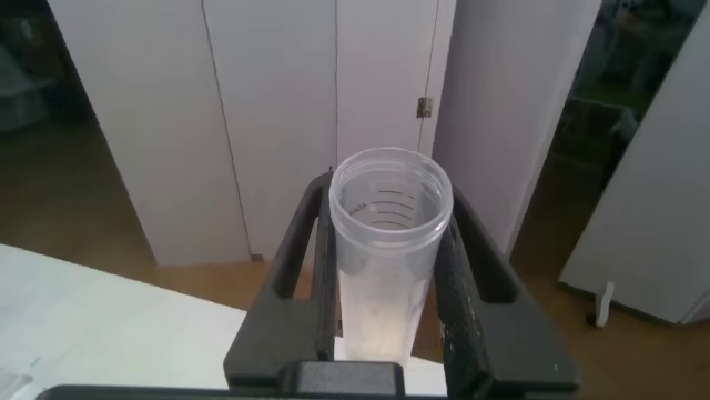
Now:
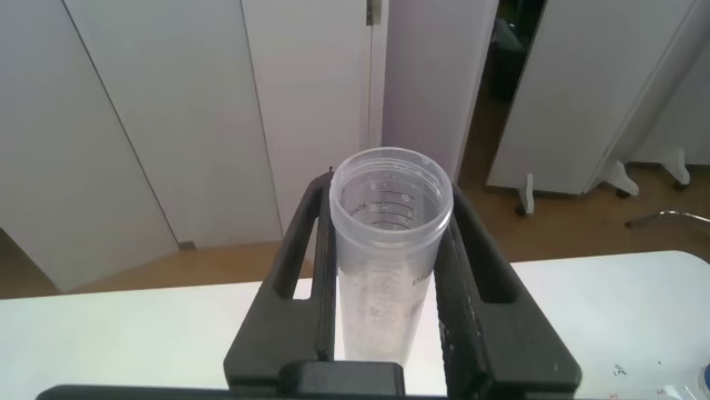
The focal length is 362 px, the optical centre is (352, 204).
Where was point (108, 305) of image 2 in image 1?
[143, 294]
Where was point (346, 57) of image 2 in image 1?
[403, 137]
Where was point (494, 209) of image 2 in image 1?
[559, 308]
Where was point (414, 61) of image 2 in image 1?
[477, 148]
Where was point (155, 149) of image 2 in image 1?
[251, 174]
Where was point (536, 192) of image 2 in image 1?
[616, 304]
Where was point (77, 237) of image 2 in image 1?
[180, 228]
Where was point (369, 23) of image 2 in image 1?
[420, 116]
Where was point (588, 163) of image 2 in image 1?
[689, 291]
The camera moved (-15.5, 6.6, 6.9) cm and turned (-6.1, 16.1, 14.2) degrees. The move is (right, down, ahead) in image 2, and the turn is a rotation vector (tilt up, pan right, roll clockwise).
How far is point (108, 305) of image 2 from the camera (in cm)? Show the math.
Match in image 1: (143, 294)
Lens distortion: small
With the camera's turn undone = (143, 294) rotated by (6.1, -16.1, -14.2) degrees = (21, 341)
Shift in x = 21 − 108 = -87 px
Pixels from centre = 21 − 352 = -331 px
Depth = (focal length × move right − pixels from centre × move ahead) / shift = (362 × (-15.5) − (-331) × 6.9) / (-87) = (-5611 − (-2283.9)) / (-87) = -3327.1 / (-87) = 38.2 cm
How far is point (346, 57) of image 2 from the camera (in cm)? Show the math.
Match in image 1: (403, 137)
Lens distortion: small
With the camera's turn undone = (403, 137) rotated by (6.1, -16.1, -14.2) degrees = (278, 98)
Shift in x = 278 − 346 = -68 px
Pixels from centre = 278 − 352 = -74 px
Depth = (focal length × move right − pixels from centre × move ahead) / shift = (362 × (-15.5) − (-74) × 6.9) / (-68) = (-5611 − (-510.6)) / (-68) = -5100.4 / (-68) = 75.0 cm
